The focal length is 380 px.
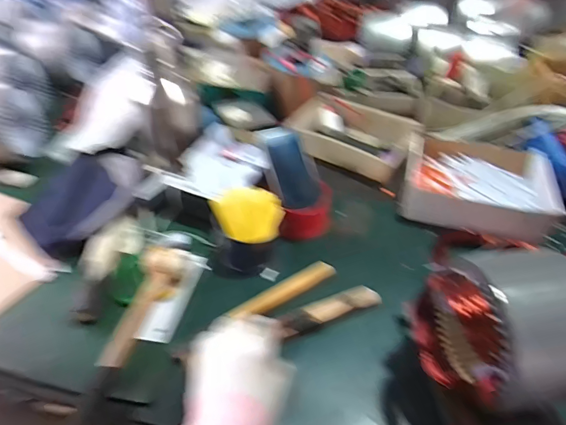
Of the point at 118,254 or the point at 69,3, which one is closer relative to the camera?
the point at 118,254

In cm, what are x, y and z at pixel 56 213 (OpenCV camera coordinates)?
(-40.0, 0.2, 69.6)

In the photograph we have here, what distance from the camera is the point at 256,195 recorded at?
62.1cm

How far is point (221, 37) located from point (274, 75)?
12.04 inches

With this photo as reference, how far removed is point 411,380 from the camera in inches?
19.48

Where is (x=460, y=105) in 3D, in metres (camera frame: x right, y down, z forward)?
(0.417, -0.251, 0.881)

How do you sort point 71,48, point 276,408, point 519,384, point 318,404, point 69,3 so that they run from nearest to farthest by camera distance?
1. point 519,384
2. point 276,408
3. point 318,404
4. point 71,48
5. point 69,3

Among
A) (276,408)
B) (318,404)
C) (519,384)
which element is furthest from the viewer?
(318,404)

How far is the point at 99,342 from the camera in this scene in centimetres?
54.5

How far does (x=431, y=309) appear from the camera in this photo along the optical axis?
1.505 ft

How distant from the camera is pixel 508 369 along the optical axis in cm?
34.5

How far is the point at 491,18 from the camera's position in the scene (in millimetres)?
1068

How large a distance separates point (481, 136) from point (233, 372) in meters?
0.886

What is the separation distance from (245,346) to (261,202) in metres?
0.249

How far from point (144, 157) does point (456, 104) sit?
72.2 centimetres

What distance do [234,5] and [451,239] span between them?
1092 millimetres

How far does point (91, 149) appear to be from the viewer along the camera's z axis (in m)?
0.763

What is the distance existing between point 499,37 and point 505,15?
7.2 centimetres

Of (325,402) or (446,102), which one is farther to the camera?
(446,102)

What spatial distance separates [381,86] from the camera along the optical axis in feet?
3.341

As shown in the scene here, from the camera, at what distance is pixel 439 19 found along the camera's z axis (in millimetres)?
1146

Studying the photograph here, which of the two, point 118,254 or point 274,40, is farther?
point 274,40

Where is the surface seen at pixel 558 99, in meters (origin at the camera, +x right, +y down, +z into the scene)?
(0.675, -0.275, 0.910)
